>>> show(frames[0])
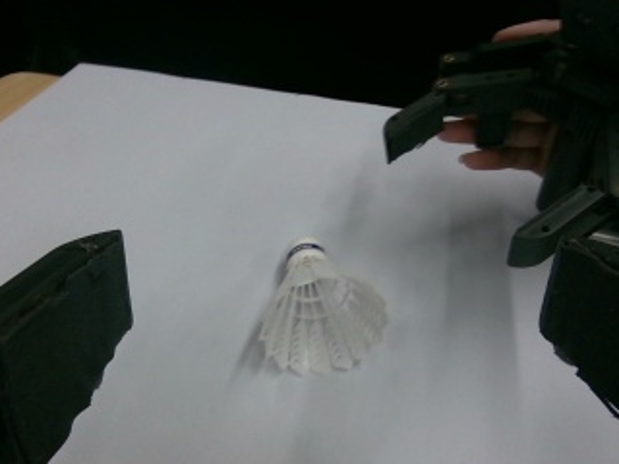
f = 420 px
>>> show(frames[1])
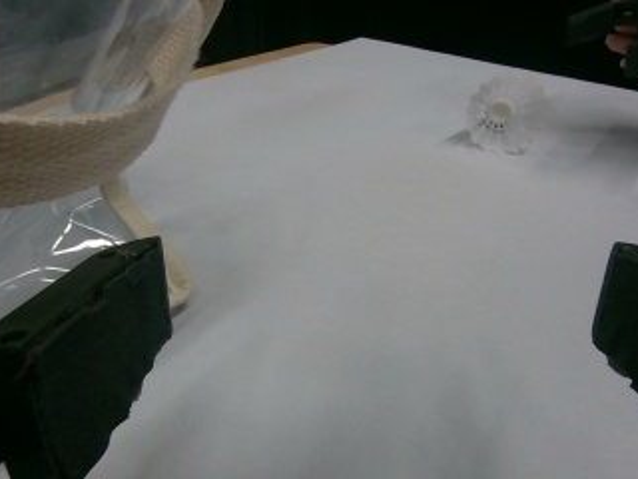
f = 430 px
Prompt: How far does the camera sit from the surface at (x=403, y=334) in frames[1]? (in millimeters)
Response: 194 mm or so.

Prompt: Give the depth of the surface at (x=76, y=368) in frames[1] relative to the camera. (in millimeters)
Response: Depth: 64 mm.

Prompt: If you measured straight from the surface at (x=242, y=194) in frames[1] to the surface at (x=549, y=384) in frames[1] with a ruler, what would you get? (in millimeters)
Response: Somewhere around 207 mm.

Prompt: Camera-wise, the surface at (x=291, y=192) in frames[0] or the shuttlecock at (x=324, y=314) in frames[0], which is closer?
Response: Should be the shuttlecock at (x=324, y=314) in frames[0].

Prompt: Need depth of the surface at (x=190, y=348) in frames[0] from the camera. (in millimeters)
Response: Close to 228 mm.

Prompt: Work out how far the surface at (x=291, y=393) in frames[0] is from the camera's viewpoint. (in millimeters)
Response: Roughly 214 mm.

